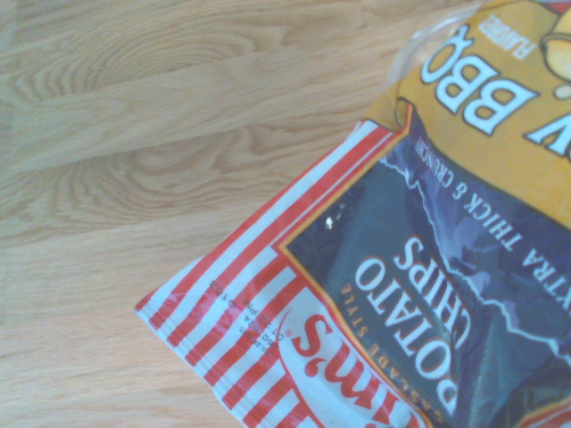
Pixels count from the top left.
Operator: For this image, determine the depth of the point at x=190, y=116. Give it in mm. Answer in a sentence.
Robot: The point at x=190, y=116 is at a depth of 351 mm.
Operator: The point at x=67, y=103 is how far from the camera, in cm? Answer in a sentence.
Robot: From the viewpoint of this photo, the point at x=67, y=103 is 37.3 cm away.
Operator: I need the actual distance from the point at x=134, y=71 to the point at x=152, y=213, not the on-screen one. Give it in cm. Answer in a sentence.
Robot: The Euclidean distance from the point at x=134, y=71 to the point at x=152, y=213 measures 10.2 cm.
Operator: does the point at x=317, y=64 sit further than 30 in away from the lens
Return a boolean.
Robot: false
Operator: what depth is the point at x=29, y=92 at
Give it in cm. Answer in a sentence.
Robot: The camera sees the point at x=29, y=92 at a depth of 38.1 cm.
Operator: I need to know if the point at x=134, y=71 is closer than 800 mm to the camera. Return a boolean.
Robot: true
